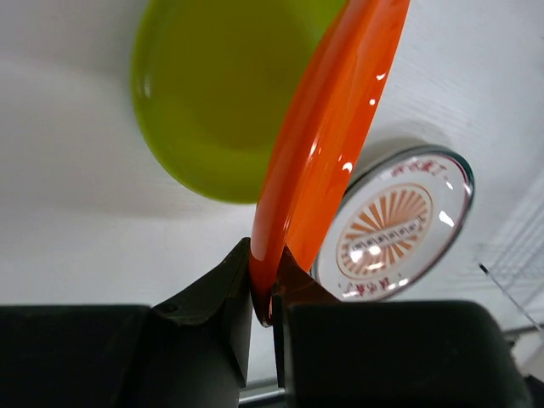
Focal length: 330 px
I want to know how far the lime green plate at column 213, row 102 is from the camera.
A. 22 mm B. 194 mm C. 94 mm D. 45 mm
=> B
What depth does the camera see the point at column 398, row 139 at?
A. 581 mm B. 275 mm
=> B
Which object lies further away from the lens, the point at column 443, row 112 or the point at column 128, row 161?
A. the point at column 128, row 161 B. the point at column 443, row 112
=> B
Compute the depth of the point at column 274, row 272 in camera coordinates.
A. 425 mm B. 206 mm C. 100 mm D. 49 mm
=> C
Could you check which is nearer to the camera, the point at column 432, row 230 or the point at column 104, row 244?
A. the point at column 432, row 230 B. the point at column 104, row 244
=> B
